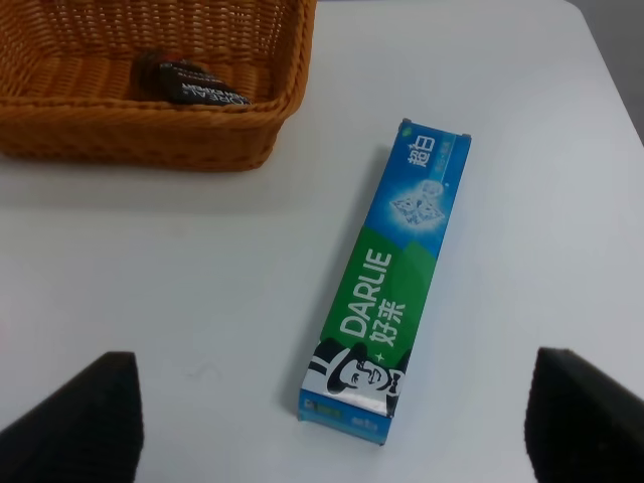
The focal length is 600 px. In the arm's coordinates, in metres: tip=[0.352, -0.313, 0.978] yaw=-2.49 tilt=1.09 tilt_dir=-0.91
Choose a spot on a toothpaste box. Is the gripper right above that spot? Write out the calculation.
Toothpaste box: at (354, 379)
Spot straight below the gripper: below the picture
Error right in the picture ~ 0.011 m
Error up in the picture ~ 0.111 m
Picture right, in the arm's axes = (cos(yaw), sin(yaw)) = (cos(-2.49), sin(-2.49)) = (-0.795, -0.606)
Picture up, in the arm's axes = (-sin(yaw), cos(yaw)) = (0.606, -0.795)
Move = error right * picture right + error up * picture up = 0.011 * (-0.795, -0.606) + 0.111 * (0.606, -0.795) = (0.059, -0.095) m
New position = tip + move = (0.352, -0.313) + (0.059, -0.095) = (0.411, -0.408) m
Length of the move = sqrt(0.059**2 + (-0.095)**2) = 0.112 m
Lined up (within 0.02 m)? 0.112 >= 0.02, so no
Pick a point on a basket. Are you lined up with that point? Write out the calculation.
Basket: at (67, 108)
Spot straight below the gripper: below the picture
Error right in the picture ~ -0.177 m
Error up in the picture ~ 0.285 m
Picture right, in the arm's axes = (cos(yaw), sin(yaw)) = (cos(-2.49), sin(-2.49)) = (-0.795, -0.606)
Picture up, in the arm's axes = (-sin(yaw), cos(yaw)) = (0.606, -0.795)
Move = error right * picture right + error up * picture up = -0.177 * (-0.795, -0.606) + 0.285 * (0.606, -0.795) = (0.313, -0.119) m
New position = tip + move = (0.352, -0.313) + (0.313, -0.119) = (0.665, -0.432) m
Length of the move = sqrt(0.313**2 + (-0.119)**2) = 0.335 m
Lined up (within 0.02 m)? 0.335 >= 0.02, so no
